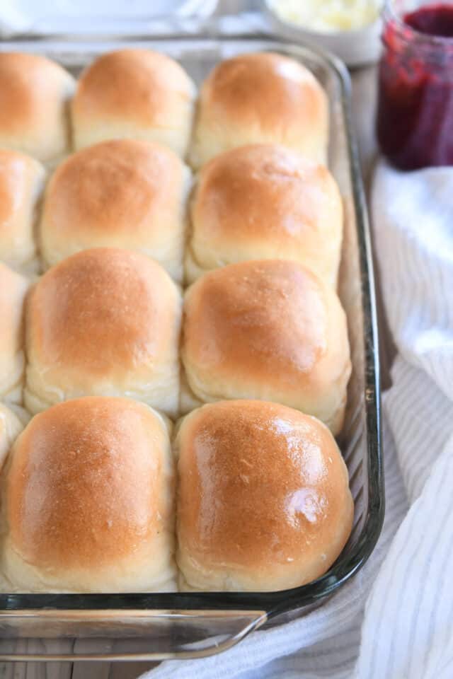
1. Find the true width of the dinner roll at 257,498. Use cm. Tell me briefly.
Approximately 7.3 centimetres.
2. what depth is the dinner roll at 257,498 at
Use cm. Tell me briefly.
About 46.5 centimetres from the camera.
